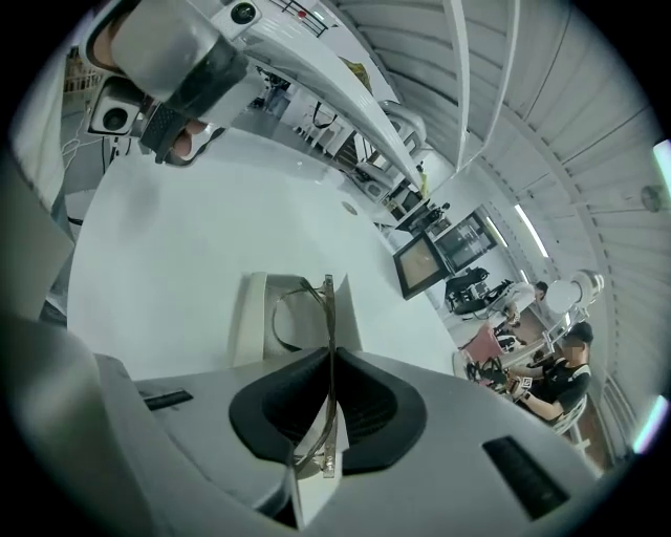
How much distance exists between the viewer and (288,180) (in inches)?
13.25

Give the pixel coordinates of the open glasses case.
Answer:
[253, 326]

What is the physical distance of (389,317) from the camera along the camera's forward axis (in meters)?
0.261

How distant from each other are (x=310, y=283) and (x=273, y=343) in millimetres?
86

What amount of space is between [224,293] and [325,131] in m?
3.932

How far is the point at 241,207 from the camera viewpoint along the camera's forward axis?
20.1 centimetres

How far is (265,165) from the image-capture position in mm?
324

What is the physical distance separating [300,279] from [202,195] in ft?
0.598

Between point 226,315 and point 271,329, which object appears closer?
point 226,315

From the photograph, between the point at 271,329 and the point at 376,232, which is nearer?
the point at 271,329

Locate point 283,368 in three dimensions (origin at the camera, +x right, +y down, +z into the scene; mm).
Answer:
(-28, 54, 74)

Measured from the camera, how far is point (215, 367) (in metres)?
0.090

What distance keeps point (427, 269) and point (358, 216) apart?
0.245 meters

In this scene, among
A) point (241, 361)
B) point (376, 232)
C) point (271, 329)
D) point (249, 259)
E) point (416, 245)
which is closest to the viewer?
point (241, 361)

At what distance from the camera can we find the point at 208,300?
4.53 inches

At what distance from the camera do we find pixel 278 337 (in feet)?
0.468

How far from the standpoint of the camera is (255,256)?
17.2cm

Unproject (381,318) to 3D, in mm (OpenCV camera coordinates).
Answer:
(72, 81, 246)
